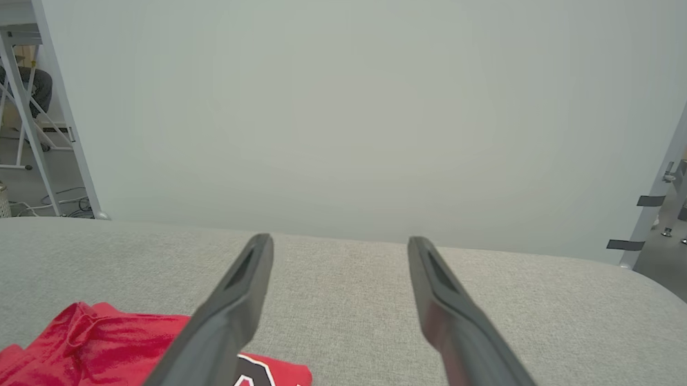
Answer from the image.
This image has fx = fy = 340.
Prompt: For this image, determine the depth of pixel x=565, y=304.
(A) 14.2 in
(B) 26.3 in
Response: A

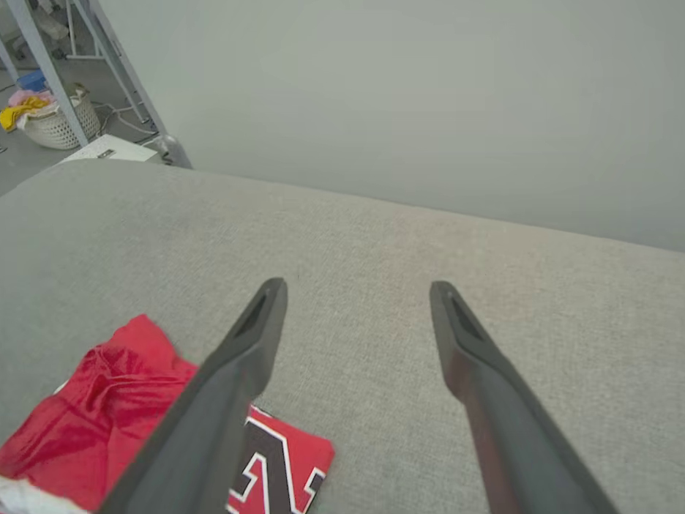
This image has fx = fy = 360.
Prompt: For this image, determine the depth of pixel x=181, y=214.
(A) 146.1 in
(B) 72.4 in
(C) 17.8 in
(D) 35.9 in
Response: C

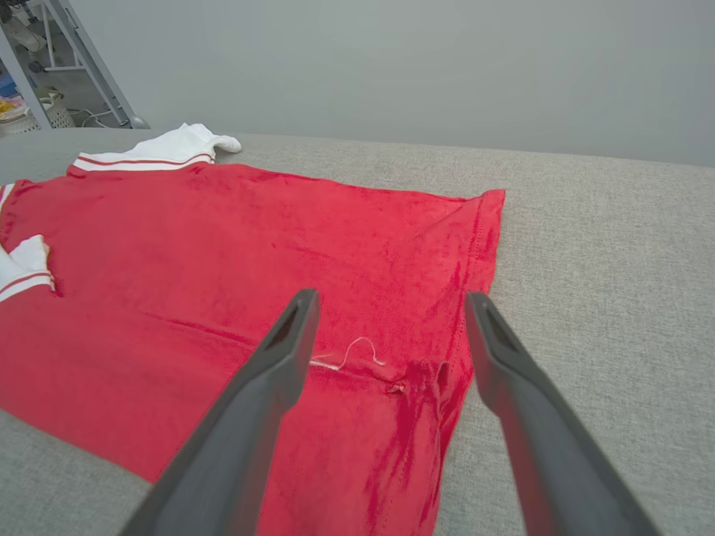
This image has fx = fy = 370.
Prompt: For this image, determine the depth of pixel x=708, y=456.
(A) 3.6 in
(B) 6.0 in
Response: B

